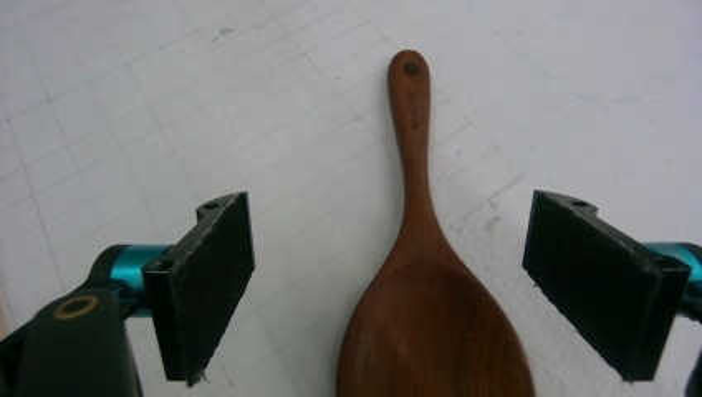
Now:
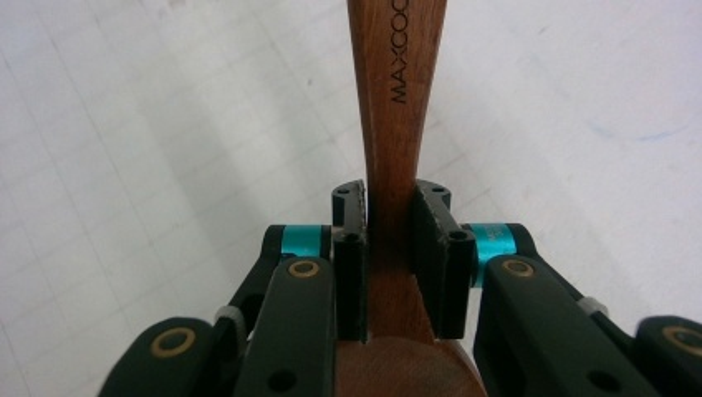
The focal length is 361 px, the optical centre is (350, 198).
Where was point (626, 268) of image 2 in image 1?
[633, 201]
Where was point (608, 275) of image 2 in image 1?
[618, 208]
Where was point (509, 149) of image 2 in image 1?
[509, 116]
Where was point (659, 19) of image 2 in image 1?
[611, 20]
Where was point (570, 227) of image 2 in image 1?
[575, 171]
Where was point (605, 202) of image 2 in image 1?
[601, 150]
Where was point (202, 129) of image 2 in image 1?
[248, 117]
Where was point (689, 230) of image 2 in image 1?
[681, 167]
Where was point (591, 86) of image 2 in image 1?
[569, 67]
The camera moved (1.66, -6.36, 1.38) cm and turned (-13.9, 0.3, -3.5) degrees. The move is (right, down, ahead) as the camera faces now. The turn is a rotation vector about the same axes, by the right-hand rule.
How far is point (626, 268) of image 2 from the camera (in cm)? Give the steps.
Same point in image 1: (633, 201)
Lens distortion: small
With the camera's turn undone = (633, 201) rotated by (13.9, -0.3, 3.5) degrees = (638, 130)
Parallax in y = 130 - 268 = -138 px
Pixels from centre = 130 - 198 = -68 px
Depth = (focal length * move down - pixels from centre * move ahead) / parallax = (361 * (-6.36) - (-68) * 1.38) / (-138) = (-2295.96 - (-93.84)) / (-138) = -2202.12 / (-138) = 16.0 cm
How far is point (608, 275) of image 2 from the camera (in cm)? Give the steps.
Same point in image 1: (618, 208)
Lens distortion: small
With the camera's turn undone = (618, 208) rotated by (13.9, -0.3, 3.5) degrees = (621, 136)
Parallax in y = 136 - 275 = -139 px
Pixels from centre = 136 - 198 = -62 px
Depth = (focal length * move down - pixels from centre * move ahead) / parallax = (361 * (-6.36) - (-62) * 1.38) / (-139) = (-2295.96 - (-85.56)) / (-139) = -2210.4 / (-139) = 15.9 cm
